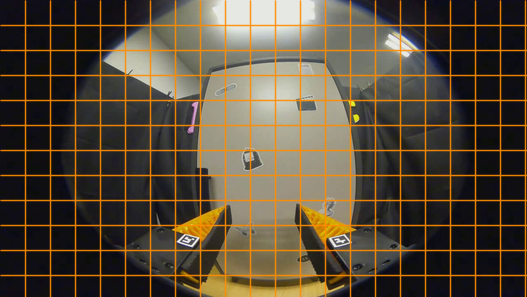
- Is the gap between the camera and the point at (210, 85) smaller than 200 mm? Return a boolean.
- False
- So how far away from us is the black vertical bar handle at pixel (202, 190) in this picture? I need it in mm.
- 249 mm.
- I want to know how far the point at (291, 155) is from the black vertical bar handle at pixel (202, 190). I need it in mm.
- 208 mm.
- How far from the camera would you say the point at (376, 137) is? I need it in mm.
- 716 mm.
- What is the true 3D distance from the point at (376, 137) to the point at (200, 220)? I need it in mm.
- 1112 mm.
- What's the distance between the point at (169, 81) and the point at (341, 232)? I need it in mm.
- 2527 mm.
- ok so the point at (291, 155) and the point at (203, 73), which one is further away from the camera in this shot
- The point at (203, 73).
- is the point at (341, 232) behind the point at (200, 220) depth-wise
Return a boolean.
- False
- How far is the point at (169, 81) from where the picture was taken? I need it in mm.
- 1432 mm.
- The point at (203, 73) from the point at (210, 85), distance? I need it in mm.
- 2260 mm.
